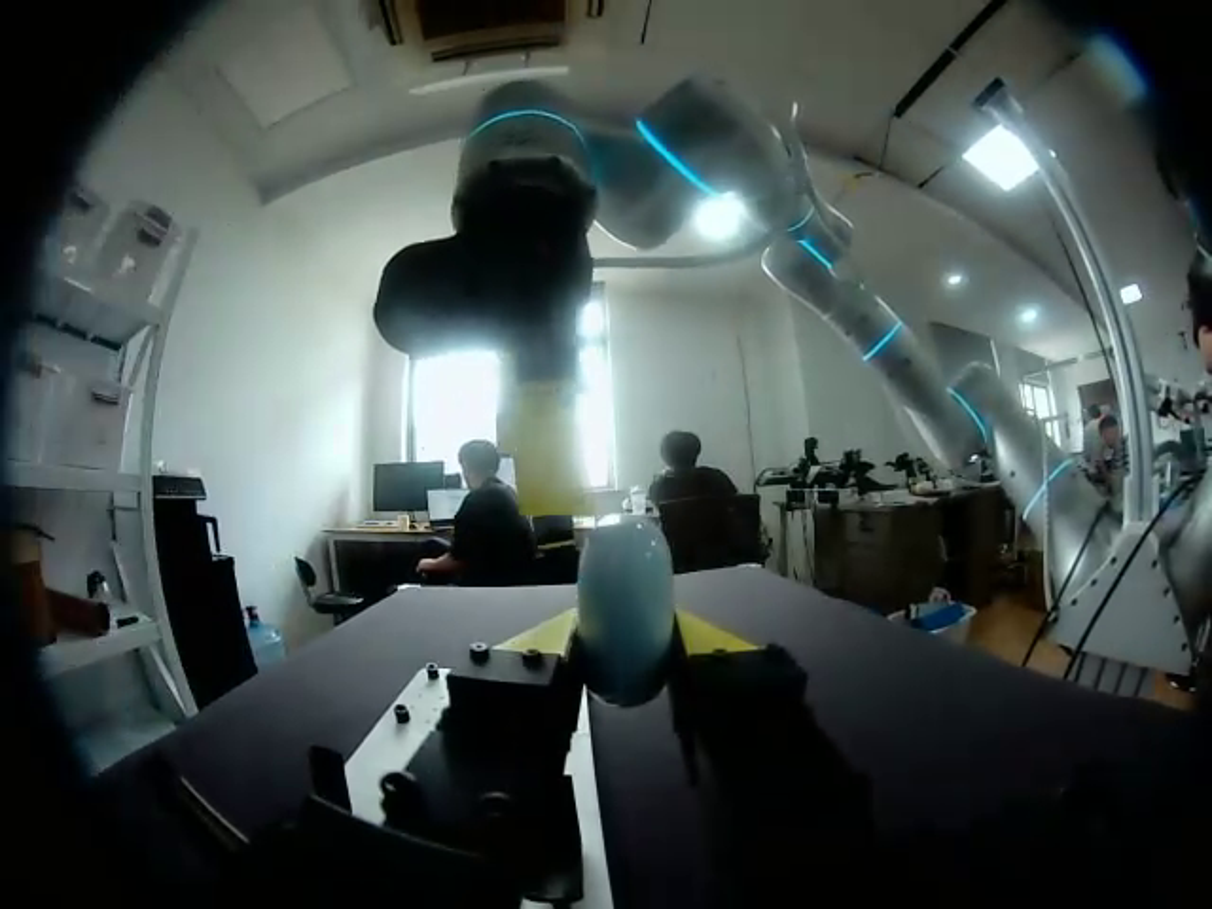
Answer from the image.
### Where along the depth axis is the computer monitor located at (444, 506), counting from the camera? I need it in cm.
About 212.8 cm.

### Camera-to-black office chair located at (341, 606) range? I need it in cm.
About 137.6 cm.

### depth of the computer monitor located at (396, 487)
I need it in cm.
About 230.0 cm.

